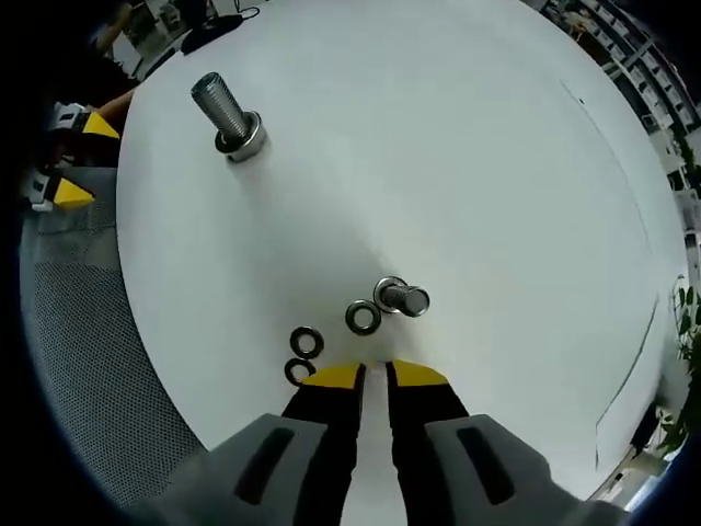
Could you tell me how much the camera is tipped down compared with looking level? 84 deg
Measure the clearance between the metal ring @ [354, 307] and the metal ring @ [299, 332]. 1.6 cm
